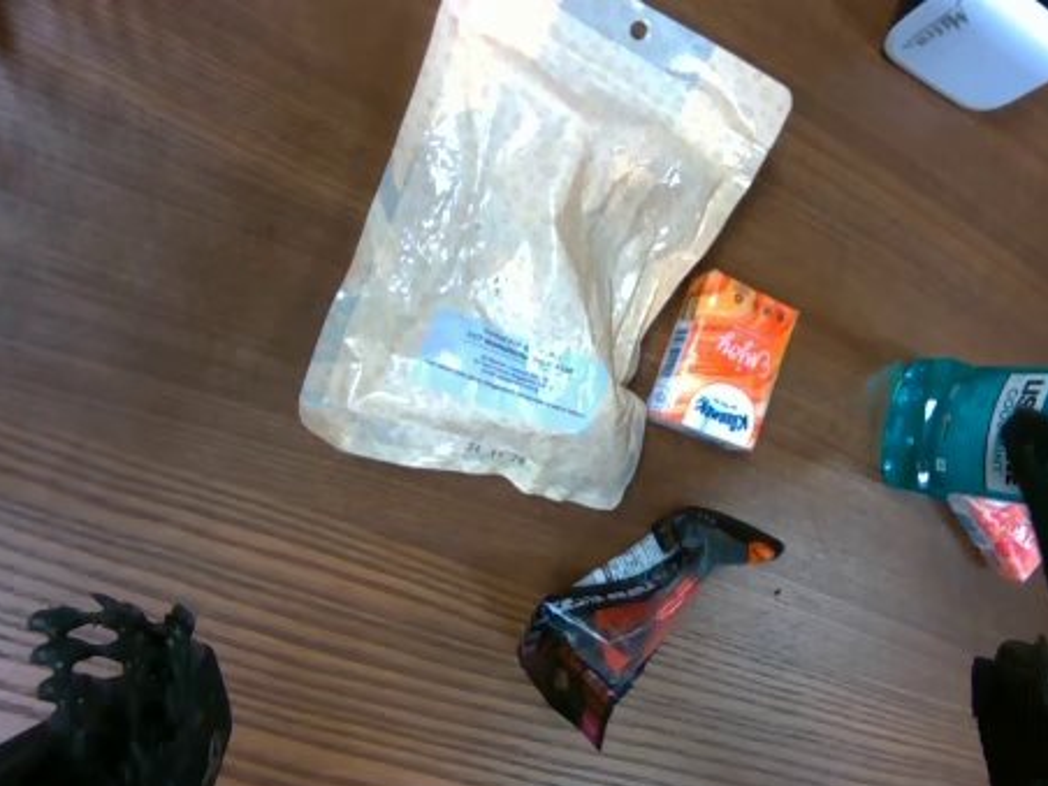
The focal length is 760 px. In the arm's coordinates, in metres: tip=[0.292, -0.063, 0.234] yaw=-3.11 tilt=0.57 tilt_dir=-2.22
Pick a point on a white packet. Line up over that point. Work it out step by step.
White packet: pixel (590, 131)
Going straight down, the gripper lands at: (392, 480)
Gap right in the picture ≈ 0.078 m
Gap up in the picture ≈ 0.152 m
Picture right, in the arm's axes = (cos(yaw), sin(yaw)) = (cos(-3.11), sin(-3.11)) = (-1.000, -0.032)
Picture up, in the arm's axes = (-sin(yaw), cos(yaw)) = (0.032, -1.000)
Move = gap right × picture right + gap up × picture up = 0.078 × (-1.000, -0.032) + 0.152 × (0.032, -1.000) = (-0.073, -0.154) m
Target = tip + move = (0.292, -0.063) + (-0.073, -0.154) = (0.219, -0.217) m
Distance to move = √((-0.073)² + (-0.154)²) = 0.170 m
Lined up before moving (within 0.02 m)? 0.170 ≥ 0.02, so no
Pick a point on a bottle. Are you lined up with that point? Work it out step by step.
Bottle: pixel (956, 397)
Going straight down, the gripper lands at: (392, 480)
Gap right in the picture ≈ 0.273 m
Gap up in the picture ≈ 0.040 m
Picture right, in the arm's axes = (cos(yaw), sin(yaw)) = (cos(-3.11), sin(-3.11)) = (-1.000, -0.032)
Picture up, in the arm's axes = (-sin(yaw), cos(yaw)) = (0.032, -1.000)
Move = gap right × picture right + gap up × picture up = 0.273 × (-1.000, -0.032) + 0.040 × (0.032, -1.000) = (-0.272, -0.049) m
Target = tip + move = (0.292, -0.063) + (-0.272, -0.049) = (0.020, -0.112) m
Distance to move = √((-0.272)² + (-0.049)²) = 0.276 m
Lined up (within 0.02 m)? 0.276 ≥ 0.02, so no
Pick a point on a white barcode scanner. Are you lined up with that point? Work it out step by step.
White barcode scanner: pixel (986, 47)
Going straight down, the gripper lands at: (392, 480)
Gap right in the picture ≈ 0.291 m
Gap up in the picture ≈ 0.222 m
Picture right, in the arm's axes = (cos(yaw), sin(yaw)) = (cos(-3.11), sin(-3.11)) = (-1.000, -0.032)
Picture up, in the arm's axes = (-sin(yaw), cos(yaw)) = (0.032, -1.000)
Move = gap right × picture right + gap up × picture up = 0.291 × (-1.000, -0.032) + 0.222 × (0.032, -1.000) = (-0.284, -0.231) m
Target = tip + move = (0.292, -0.063) + (-0.284, -0.231) = (0.008, -0.294) m
Distance to move = √((-0.284)² + (-0.231)²) = 0.366 m
Lined up (within 0.02 m)? 0.366 ≥ 0.02, so no
